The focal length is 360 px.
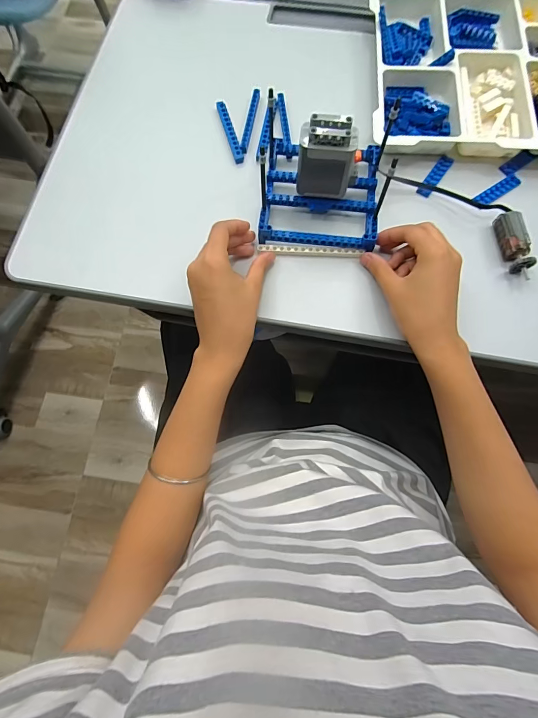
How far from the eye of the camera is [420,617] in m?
0.214

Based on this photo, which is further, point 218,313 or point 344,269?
point 344,269

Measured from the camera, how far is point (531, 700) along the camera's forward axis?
17.6 centimetres

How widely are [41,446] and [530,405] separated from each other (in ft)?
4.199

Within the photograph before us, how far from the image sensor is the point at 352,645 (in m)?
0.195

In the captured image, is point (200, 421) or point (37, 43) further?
point (37, 43)

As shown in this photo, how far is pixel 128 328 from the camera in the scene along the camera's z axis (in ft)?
3.425

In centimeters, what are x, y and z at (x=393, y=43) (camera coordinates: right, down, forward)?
(16.0, -40.7, 46.2)

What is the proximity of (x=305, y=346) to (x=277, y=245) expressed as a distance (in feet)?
0.816

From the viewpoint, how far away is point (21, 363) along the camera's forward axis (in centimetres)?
102.8

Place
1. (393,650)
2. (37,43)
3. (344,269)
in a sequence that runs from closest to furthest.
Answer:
(393,650) → (344,269) → (37,43)

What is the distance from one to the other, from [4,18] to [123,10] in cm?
83.8

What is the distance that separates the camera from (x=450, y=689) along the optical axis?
0.586 ft

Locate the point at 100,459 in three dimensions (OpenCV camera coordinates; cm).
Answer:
(-44.9, 26.7, 95.1)

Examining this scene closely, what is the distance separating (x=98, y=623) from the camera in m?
0.294

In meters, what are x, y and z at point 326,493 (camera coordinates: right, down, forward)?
(0.051, 0.119, 0.319)

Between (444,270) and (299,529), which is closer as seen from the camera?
(299,529)

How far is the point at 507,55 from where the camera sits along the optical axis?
17.42 inches

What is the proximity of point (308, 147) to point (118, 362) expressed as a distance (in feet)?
2.753

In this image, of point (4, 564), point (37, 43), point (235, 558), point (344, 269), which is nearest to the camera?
point (235, 558)

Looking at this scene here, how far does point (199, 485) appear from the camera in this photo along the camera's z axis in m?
0.366

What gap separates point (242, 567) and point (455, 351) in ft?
0.843

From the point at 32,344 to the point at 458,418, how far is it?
111.9 cm
